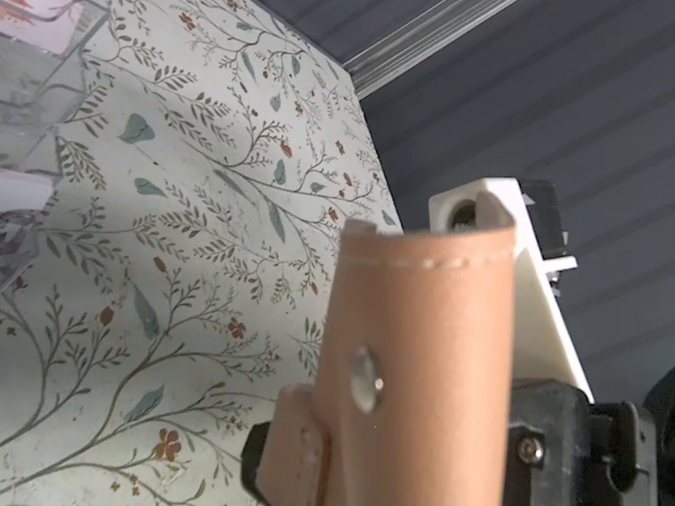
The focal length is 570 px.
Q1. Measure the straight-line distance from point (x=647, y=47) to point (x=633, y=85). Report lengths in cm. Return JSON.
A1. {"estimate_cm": 4.5}

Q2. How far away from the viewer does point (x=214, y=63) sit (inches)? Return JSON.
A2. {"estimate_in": 19.3}

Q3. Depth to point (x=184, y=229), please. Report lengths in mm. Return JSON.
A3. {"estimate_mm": 383}

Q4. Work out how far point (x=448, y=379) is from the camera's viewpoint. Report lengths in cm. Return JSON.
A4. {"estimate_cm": 6.0}

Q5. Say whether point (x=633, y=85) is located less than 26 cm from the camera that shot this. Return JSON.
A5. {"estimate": false}

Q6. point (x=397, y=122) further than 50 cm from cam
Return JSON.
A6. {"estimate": true}

